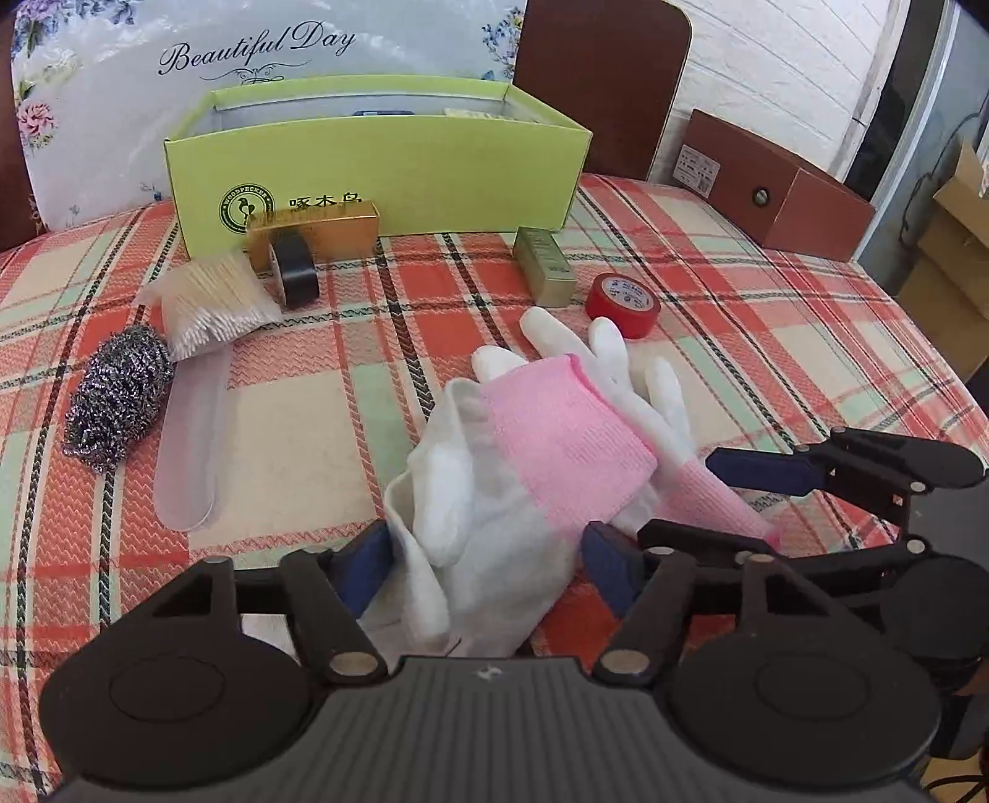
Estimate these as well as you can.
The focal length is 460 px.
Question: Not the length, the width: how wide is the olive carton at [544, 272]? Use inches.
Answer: Just about 1.1in.

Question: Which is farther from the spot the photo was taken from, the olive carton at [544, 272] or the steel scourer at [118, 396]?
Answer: The olive carton.

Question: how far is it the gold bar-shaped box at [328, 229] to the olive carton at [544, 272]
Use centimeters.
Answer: I get 13.1cm.

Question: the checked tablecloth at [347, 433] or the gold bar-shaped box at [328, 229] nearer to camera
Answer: It's the checked tablecloth.

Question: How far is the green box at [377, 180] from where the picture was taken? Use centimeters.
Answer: 25.2cm from the camera.

